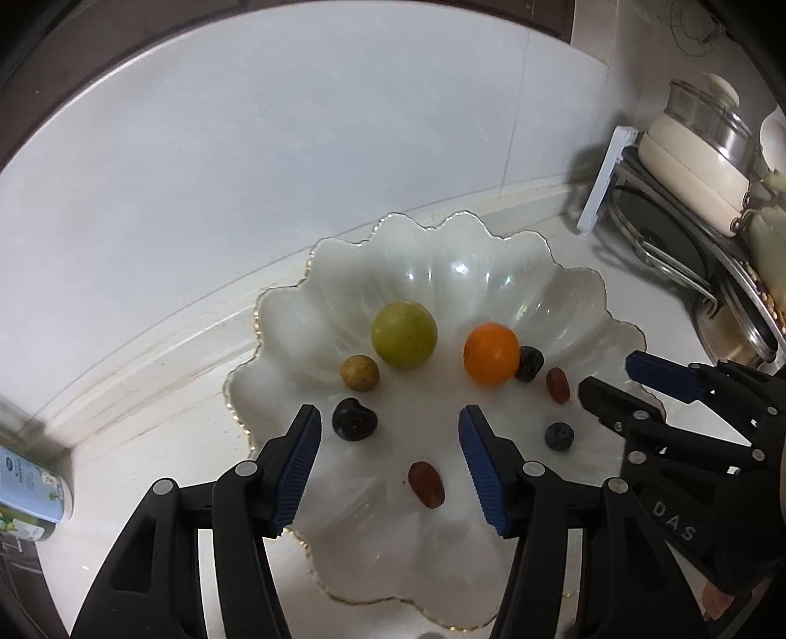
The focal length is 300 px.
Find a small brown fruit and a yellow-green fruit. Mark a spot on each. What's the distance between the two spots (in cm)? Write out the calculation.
Small brown fruit: at (358, 369), depth ≈ 20.9 cm
Yellow-green fruit: at (405, 327), depth ≈ 20.6 cm
Offset in the image plane ≈ 4.3 cm
Depth offset = 20.9 - 20.6 = 0.3 cm
Total distance = √(offset in the image plane² + depth offset²) = √(4.3² + 0.3²) = 4.3 cm
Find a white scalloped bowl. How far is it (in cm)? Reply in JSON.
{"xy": [378, 544], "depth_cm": 14.3}
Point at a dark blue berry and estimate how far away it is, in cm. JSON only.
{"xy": [356, 422], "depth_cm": 18.8}
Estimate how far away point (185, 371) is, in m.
0.226
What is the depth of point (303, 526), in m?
0.129
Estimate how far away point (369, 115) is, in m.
0.167
